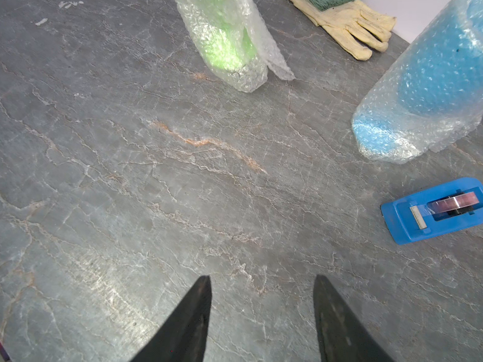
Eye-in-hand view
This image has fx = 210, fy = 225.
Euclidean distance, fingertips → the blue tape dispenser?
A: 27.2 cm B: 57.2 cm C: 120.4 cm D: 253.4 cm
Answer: A
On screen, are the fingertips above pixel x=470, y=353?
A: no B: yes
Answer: B
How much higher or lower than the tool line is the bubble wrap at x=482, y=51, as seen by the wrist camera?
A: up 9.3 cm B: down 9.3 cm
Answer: A
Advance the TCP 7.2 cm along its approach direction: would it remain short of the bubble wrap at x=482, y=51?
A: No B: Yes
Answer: B
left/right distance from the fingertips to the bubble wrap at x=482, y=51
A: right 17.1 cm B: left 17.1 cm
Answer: A
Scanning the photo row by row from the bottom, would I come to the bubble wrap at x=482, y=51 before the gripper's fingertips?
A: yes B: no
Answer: B
